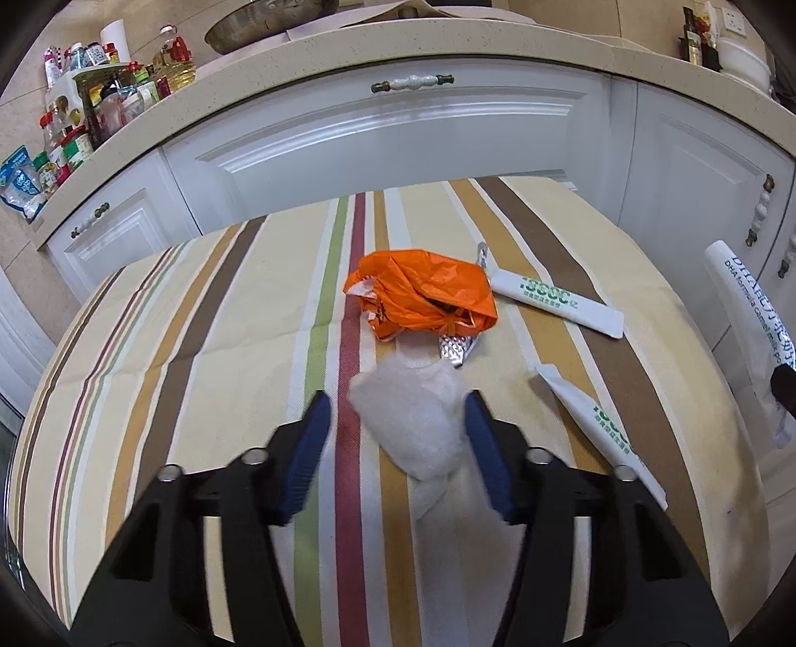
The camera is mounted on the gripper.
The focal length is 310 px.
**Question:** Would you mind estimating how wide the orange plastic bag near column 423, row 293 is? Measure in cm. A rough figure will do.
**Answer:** Something like 4 cm.

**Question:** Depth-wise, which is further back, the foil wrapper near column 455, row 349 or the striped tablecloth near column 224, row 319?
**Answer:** The striped tablecloth, it's more distant.

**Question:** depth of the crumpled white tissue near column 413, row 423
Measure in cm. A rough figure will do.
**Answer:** Roughly 12 cm.

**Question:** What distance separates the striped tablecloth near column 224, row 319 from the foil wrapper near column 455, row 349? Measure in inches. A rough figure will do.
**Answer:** Around 7 in, point to point.

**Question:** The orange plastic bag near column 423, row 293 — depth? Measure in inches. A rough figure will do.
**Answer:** Estimated at 5 in.

